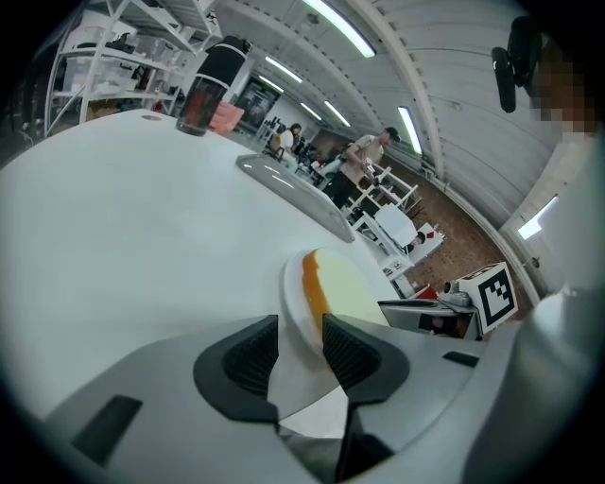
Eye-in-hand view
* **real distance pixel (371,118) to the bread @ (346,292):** 4.81 m
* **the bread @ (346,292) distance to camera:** 0.14 m
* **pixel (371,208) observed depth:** 3.76 m
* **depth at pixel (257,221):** 0.19 m
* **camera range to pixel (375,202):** 3.62 m
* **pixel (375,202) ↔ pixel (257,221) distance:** 4.18 m
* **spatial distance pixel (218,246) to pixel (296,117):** 7.21 m
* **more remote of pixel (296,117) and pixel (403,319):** pixel (296,117)
